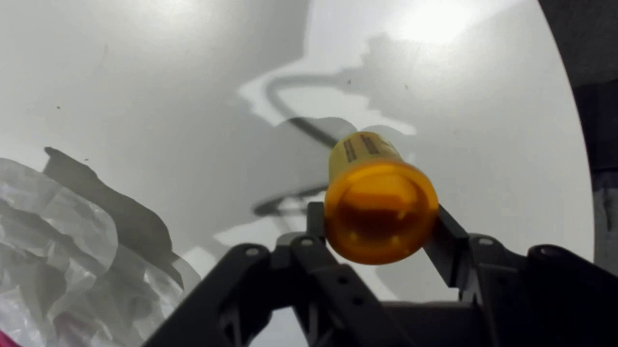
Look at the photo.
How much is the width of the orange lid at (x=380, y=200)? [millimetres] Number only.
48

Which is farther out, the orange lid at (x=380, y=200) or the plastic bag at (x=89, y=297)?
plastic bag

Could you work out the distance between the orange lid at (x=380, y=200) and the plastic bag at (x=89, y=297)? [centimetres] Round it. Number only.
18

